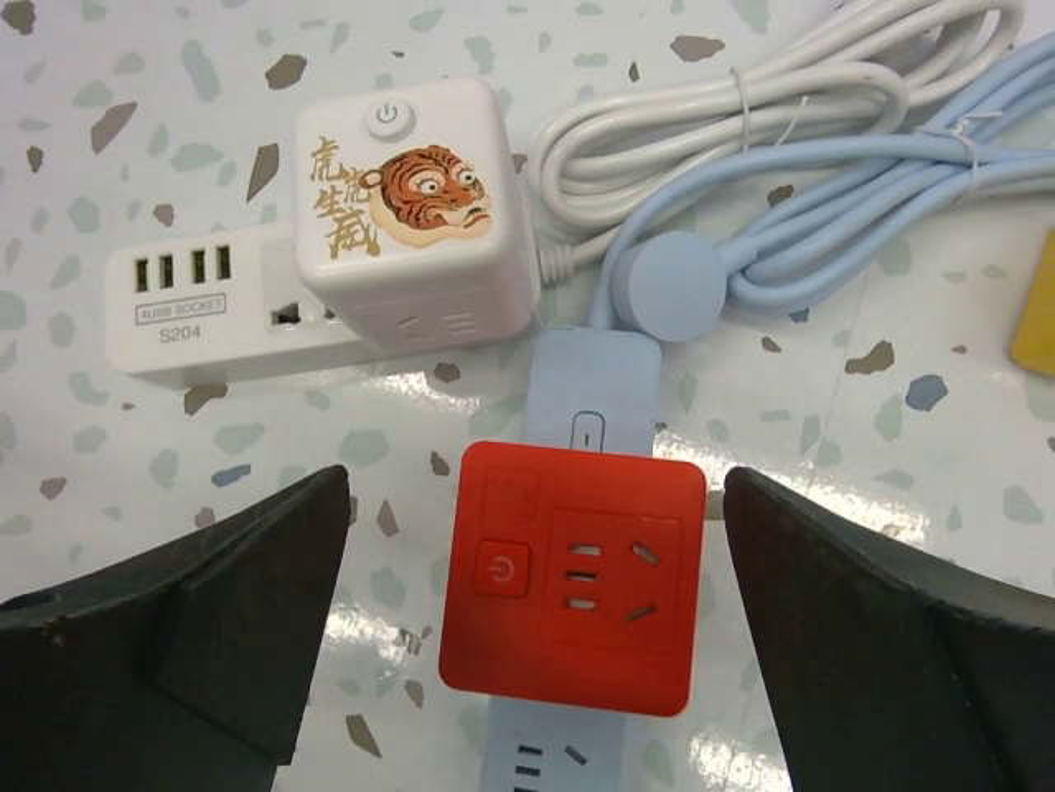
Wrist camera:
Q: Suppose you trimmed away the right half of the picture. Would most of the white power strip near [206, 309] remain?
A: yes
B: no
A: A
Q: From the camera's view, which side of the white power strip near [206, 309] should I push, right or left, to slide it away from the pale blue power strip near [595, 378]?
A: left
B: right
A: B
